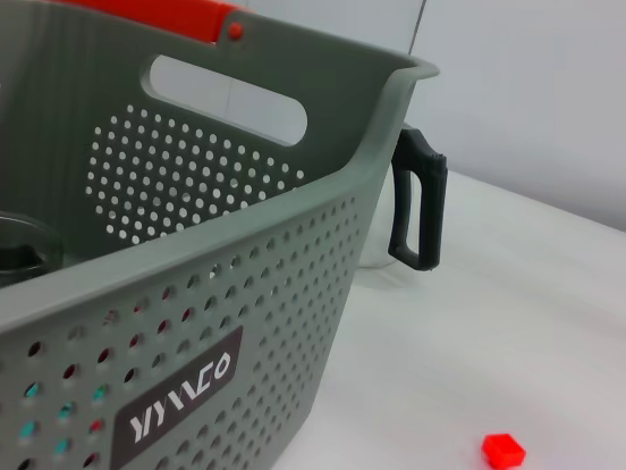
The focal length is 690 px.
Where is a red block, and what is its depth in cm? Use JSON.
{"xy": [504, 450], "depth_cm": 35.7}
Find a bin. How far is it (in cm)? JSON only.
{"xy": [275, 266], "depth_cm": 23.0}
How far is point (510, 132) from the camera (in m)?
0.877
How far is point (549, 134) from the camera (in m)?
0.856
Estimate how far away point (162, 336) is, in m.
0.184
